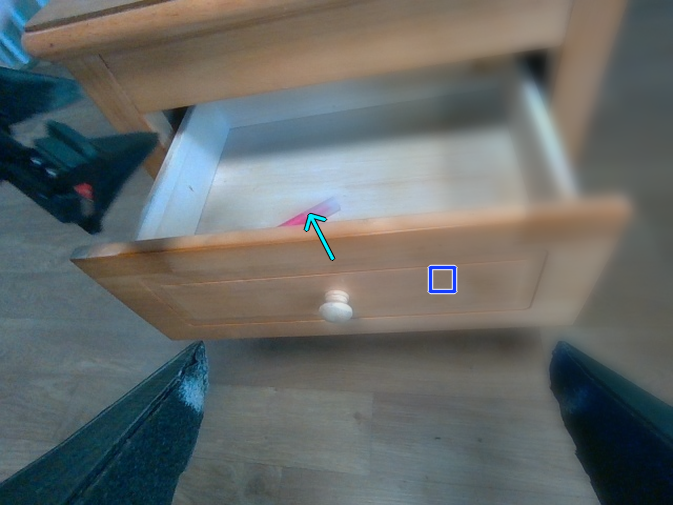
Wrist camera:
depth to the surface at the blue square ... 29 centimeters
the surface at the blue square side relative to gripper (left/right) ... right
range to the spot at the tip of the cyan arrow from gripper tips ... 30 centimeters
